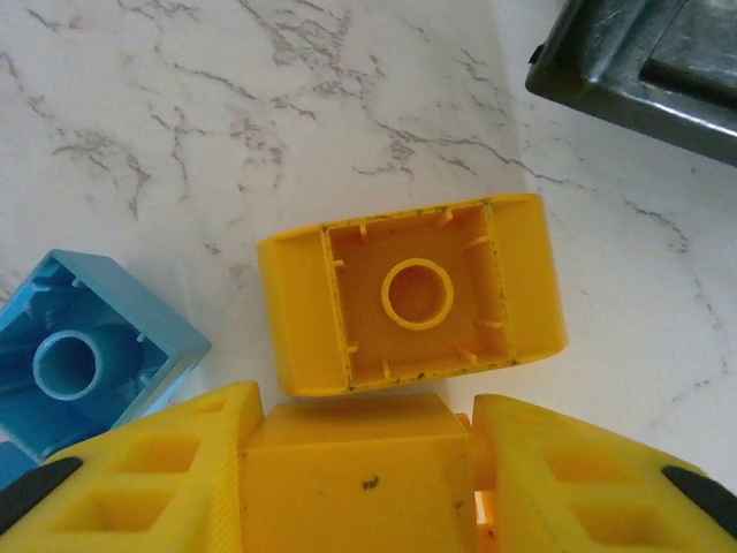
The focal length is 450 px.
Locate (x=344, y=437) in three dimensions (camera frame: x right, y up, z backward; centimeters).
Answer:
(-0.4, -2.7, -7.5)

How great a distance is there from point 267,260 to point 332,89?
0.153 feet

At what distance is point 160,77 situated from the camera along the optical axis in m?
0.108

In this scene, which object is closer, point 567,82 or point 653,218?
point 567,82

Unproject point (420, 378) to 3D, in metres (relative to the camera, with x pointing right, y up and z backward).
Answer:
(0.010, -0.019, -0.083)

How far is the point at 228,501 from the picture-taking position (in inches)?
2.76

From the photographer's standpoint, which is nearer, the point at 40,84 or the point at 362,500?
the point at 362,500

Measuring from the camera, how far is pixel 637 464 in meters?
0.064

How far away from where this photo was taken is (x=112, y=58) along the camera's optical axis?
0.108 metres

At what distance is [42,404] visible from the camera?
0.294 ft

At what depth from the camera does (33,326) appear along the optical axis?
90 millimetres

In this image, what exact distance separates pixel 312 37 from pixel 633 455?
4.25 inches

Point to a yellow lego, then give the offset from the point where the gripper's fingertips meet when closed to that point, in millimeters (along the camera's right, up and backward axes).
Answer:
(357, 472), offset (-2, -2, 24)

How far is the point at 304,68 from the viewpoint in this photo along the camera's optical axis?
0.108 meters

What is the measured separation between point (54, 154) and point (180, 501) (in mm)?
93

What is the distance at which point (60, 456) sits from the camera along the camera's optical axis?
0.066 metres

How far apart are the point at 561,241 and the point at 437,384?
4.5 cm
